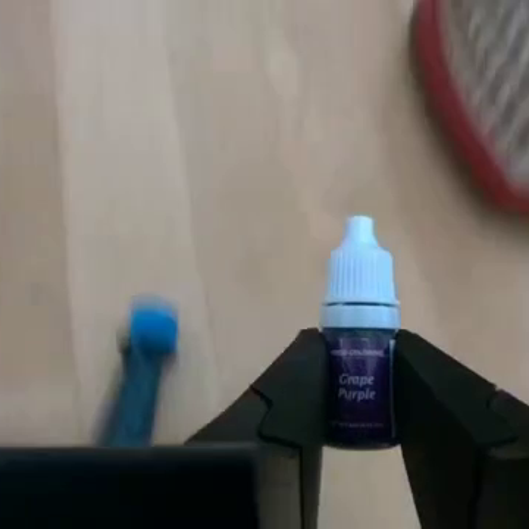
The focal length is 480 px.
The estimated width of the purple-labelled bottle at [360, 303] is 1.4 cm.
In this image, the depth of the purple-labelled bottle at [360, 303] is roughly 9.3 cm.
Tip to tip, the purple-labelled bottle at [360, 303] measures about 4.8 cm.
